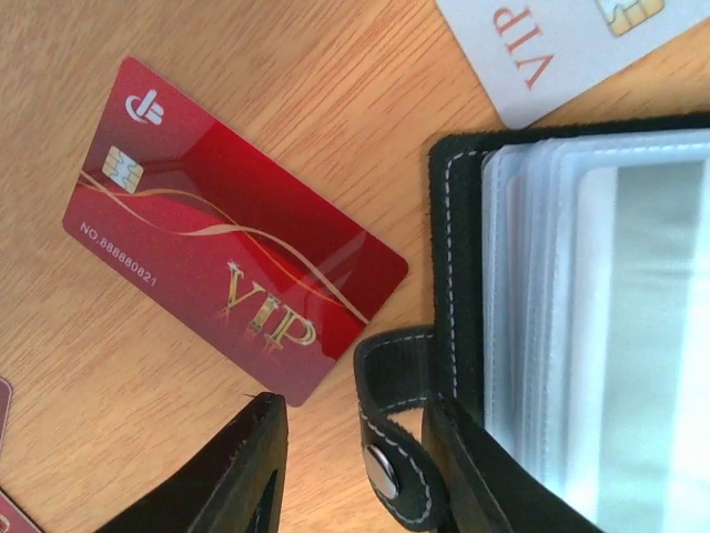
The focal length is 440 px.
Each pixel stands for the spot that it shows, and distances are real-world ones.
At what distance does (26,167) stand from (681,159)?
154 mm

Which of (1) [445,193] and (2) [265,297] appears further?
(2) [265,297]

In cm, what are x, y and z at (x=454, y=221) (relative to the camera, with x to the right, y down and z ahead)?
(2.2, -0.9, 9.2)

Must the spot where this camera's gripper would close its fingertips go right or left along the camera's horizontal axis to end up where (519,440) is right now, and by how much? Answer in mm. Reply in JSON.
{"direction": "right", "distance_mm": 35}

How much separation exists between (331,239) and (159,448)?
9.4cm

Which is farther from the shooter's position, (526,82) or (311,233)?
(311,233)

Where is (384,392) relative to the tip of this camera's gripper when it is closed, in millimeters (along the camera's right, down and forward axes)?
(7, -3, 9)

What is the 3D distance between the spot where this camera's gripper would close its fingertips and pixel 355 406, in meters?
0.021

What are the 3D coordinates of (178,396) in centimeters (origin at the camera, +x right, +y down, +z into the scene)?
(-5.2, 4.0, 13.1)

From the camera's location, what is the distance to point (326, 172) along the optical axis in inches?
3.93

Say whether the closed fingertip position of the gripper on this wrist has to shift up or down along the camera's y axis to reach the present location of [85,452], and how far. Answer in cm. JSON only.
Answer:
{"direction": "down", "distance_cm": 3.2}

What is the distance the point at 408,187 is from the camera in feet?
0.315

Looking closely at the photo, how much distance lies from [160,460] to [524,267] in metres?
0.129

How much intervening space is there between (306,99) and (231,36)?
0.88 inches

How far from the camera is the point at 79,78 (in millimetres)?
110

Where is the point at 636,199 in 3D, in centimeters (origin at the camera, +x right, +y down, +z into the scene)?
(4.7, -1.0, 7.0)

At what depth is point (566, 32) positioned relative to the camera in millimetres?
80

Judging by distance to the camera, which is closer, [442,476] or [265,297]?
[442,476]

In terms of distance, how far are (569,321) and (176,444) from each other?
12.1 cm

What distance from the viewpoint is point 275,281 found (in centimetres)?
11.1

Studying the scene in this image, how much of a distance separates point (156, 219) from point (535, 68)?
9.6 centimetres

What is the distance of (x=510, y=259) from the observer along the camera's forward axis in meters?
0.084

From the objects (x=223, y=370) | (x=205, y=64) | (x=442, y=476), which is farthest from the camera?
(x=223, y=370)

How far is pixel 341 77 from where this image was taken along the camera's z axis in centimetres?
9.3

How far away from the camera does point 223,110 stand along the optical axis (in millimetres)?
102

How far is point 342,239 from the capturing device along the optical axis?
103 mm

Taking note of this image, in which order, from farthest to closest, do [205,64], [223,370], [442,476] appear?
[223,370] > [205,64] > [442,476]
